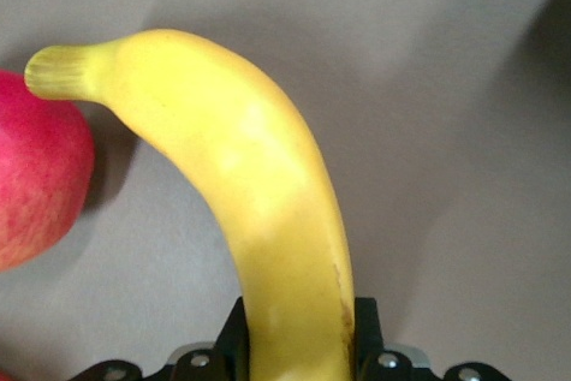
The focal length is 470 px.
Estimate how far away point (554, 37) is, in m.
0.194
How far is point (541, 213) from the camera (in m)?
0.207
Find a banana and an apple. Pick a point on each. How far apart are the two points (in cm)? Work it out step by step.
Banana: at (182, 91), depth ≈ 13.0 cm
Apple: at (19, 149), depth ≈ 15.5 cm
Offset across the image ≈ 6.5 cm
Depth offset = 15.5 - 13.0 = 2.5 cm
Total distance = sqrt(offset across the image^2 + depth offset^2) = sqrt(6.5^2 + 2.5^2) = 7.0 cm
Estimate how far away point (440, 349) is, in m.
0.221
